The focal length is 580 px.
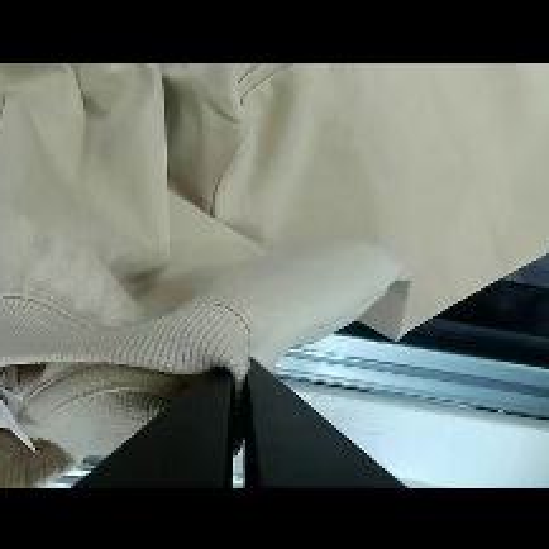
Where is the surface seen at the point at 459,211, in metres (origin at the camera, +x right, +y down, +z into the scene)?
(0.122, -0.042, 0.398)

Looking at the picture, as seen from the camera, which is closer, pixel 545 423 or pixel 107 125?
pixel 107 125

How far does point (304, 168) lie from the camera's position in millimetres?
371

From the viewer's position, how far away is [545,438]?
45.0 cm

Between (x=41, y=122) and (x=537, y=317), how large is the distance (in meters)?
0.351

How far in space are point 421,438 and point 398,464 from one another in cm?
2.6

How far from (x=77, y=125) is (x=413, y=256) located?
0.742 ft

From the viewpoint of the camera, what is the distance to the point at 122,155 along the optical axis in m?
0.320

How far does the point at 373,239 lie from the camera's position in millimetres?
385

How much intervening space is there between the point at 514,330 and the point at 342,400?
0.132m

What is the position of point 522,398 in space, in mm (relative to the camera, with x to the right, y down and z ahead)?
(183, 92, 440)

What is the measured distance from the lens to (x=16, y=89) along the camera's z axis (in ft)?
1.023

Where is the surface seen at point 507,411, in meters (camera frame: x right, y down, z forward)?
(0.173, 0.102, 0.441)

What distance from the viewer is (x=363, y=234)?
384 millimetres

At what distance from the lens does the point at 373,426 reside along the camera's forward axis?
0.431 metres

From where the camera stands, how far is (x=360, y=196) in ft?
1.251

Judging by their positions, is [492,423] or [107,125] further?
[492,423]

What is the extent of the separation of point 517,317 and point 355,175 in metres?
0.159

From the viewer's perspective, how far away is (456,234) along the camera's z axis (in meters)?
0.400

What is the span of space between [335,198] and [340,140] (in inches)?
1.42
